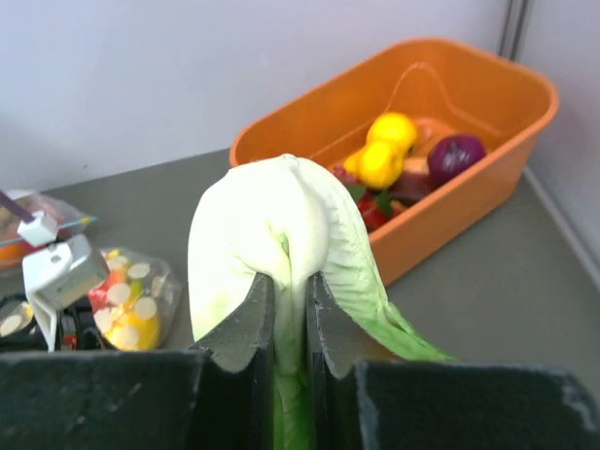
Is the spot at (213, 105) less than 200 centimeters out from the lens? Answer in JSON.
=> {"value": true}
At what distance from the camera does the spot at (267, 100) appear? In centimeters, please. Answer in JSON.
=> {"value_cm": 72.9}
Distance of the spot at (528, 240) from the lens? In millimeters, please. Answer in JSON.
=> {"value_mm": 522}
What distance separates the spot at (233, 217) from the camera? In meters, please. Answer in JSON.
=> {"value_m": 0.142}
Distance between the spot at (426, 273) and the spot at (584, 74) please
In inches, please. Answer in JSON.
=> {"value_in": 13.1}
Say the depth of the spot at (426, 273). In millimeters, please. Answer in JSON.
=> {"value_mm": 527}
